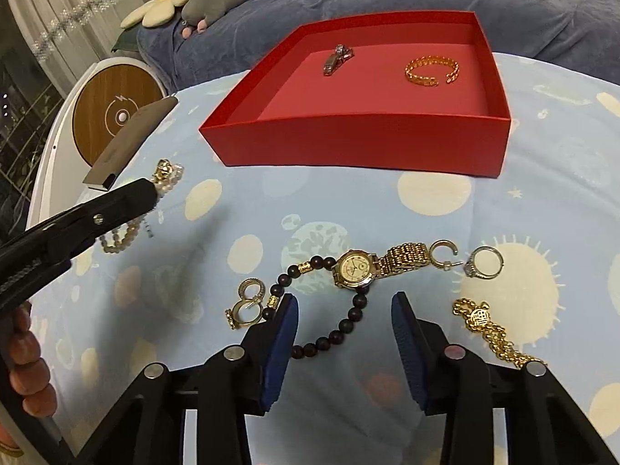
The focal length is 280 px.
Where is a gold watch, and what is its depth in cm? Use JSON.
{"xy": [356, 268], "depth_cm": 15.4}
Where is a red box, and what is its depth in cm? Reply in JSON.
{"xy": [397, 120], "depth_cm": 15.7}
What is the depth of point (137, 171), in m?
0.319
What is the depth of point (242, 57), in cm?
78.3
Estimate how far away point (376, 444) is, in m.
0.108
